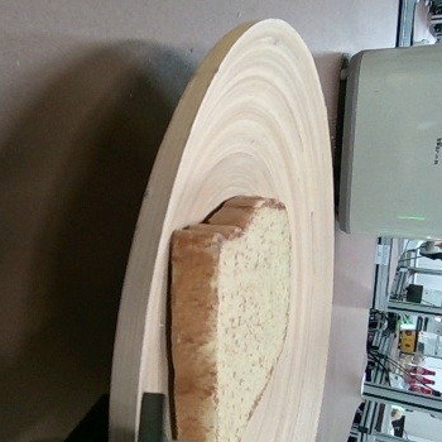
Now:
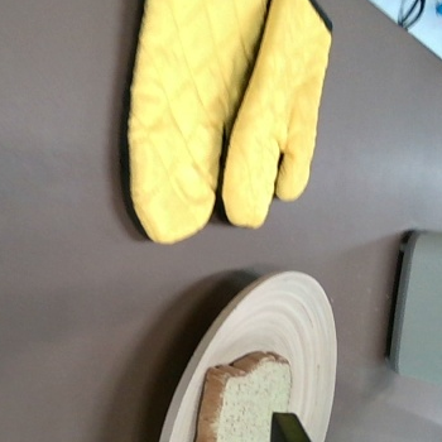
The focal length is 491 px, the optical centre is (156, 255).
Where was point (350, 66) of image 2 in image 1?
out of view
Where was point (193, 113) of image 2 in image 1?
out of view
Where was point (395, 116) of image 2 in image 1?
out of view
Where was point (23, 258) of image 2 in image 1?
out of view
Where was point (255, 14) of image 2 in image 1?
out of view
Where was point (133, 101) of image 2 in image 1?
out of view
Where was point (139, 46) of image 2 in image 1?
out of view
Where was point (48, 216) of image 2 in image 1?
out of view
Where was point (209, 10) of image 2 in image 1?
out of view
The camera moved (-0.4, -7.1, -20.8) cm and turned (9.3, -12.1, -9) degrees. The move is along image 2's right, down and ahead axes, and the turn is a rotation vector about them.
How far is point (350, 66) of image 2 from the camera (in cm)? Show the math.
Match in image 1: out of view, so can't triangulate
Depth by eye ≈ 57.1 cm
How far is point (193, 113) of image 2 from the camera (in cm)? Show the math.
Match in image 1: out of view, so can't triangulate
Depth by eye ≈ 35.6 cm
